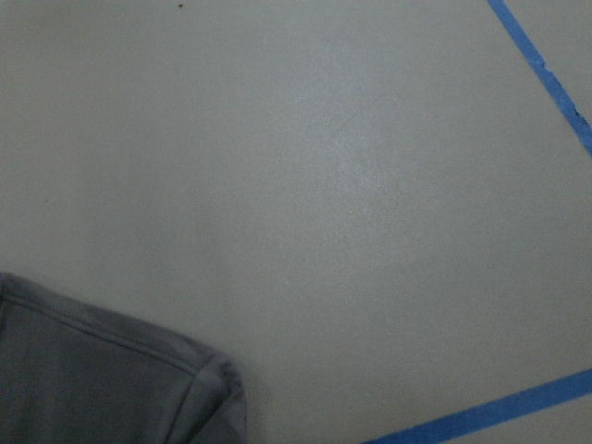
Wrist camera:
The estimated distance from the surface at 95,44 to the surface at 94,120 is 7.1 cm.
The photo places the surface at 396,393 at a depth of 20.9 cm.
Straight-line distance, the surface at 488,427 to the surface at 506,145: 15.7 cm.
The surface at 488,427 and the surface at 164,107 differ in depth, and the closer of them is the surface at 488,427.
